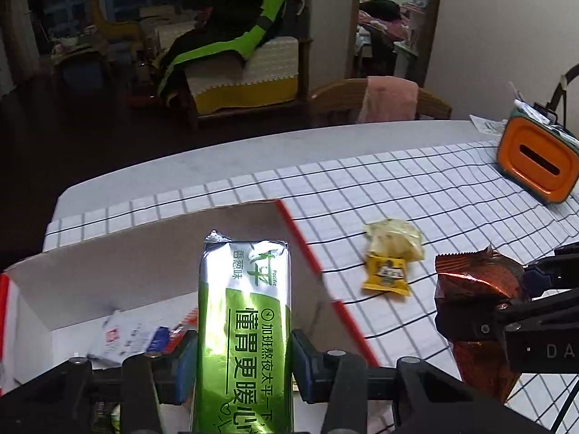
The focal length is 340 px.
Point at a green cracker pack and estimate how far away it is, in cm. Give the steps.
Pixel: (243, 331)
Edge pixels: (199, 337), (289, 337)
Size in pixels = 289 - 199 = 90 px
Actual size ~ 3.6 cm
Depth = focal length * actual size / size in pixels = 340 * 3.6 / 90 = 13.6 cm
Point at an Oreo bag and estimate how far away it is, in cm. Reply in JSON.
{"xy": [479, 280], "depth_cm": 14.1}
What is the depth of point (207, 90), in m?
1.783
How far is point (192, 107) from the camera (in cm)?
185.9
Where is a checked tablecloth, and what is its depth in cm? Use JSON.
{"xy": [406, 182], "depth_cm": 51.3}
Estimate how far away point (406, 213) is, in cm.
46.3
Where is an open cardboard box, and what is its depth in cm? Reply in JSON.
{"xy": [138, 268], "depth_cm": 32.6}
